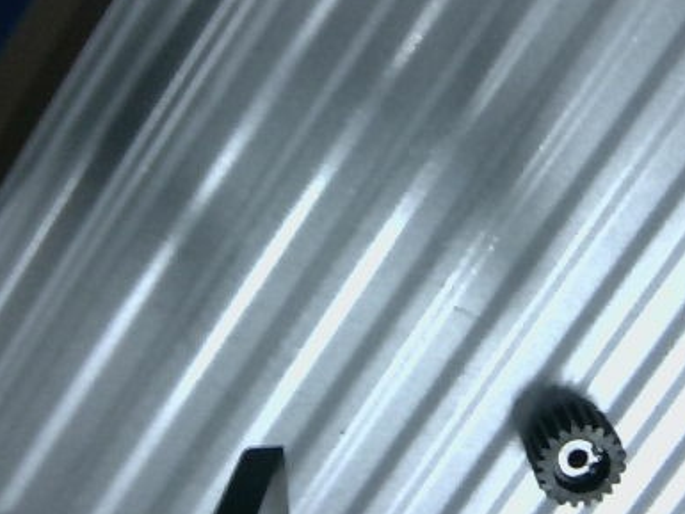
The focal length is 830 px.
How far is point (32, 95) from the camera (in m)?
0.178
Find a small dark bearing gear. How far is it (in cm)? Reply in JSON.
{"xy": [575, 452], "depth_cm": 19.6}
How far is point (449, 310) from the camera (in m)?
0.193
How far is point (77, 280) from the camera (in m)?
0.184
